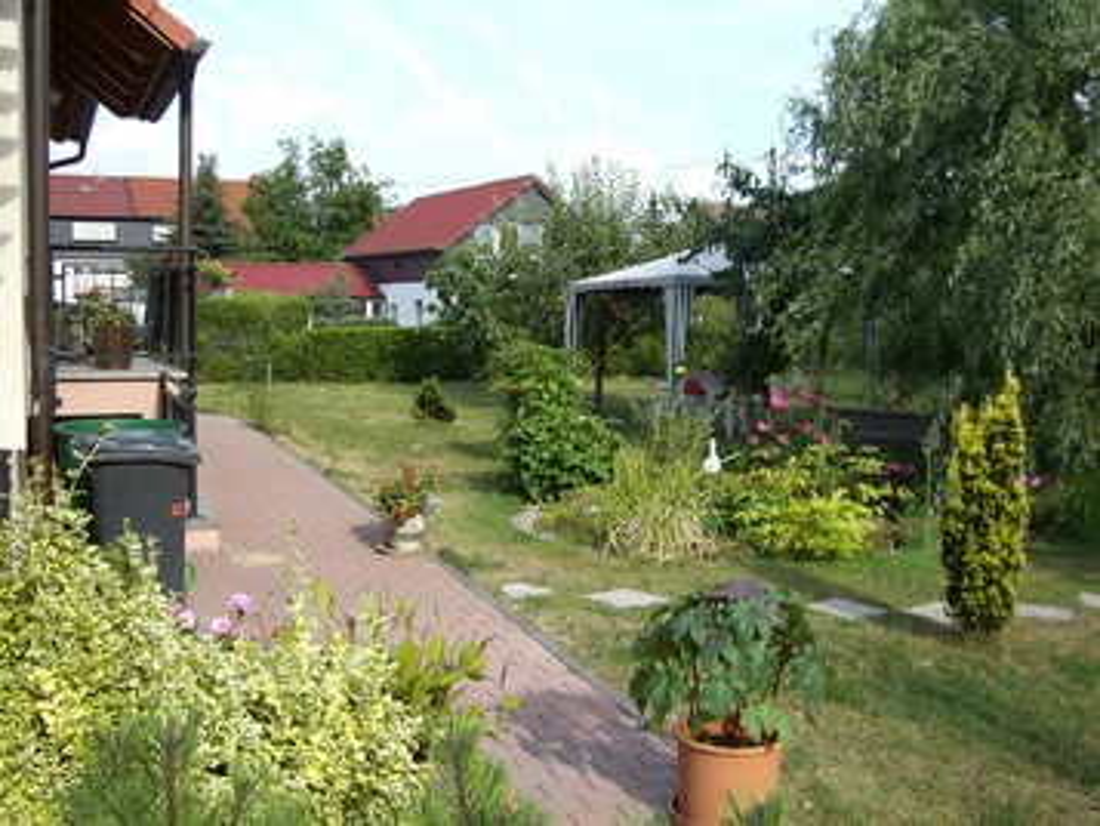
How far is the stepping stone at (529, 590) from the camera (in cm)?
782.4
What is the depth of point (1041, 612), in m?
7.603
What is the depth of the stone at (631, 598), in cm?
664.7
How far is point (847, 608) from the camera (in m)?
7.559
